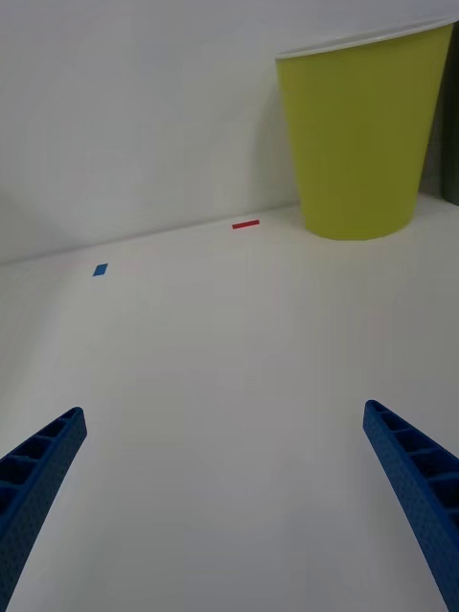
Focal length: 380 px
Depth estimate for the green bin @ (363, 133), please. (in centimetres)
43.3
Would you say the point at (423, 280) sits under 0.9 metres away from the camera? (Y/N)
Y
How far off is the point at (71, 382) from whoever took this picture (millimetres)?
390
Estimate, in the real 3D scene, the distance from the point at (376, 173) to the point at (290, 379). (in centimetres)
29.0
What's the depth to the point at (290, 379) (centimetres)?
33.7
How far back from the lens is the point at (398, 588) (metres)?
0.200
